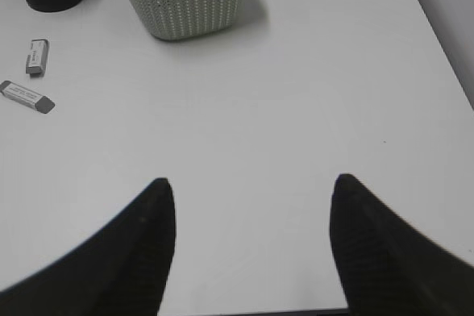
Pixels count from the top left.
(1) Please give the horizontal and the vertical move that line up the jaws with the basket at (197, 1).
Solution: left: 58 mm, up: 14 mm
(2) how far is the eraser at (38, 56) away from the gripper tips
Solution: 438 mm
(3) Along the approach vector, what's the offset from the TCP to the basket at (197, 1)?
Solution: 365 mm
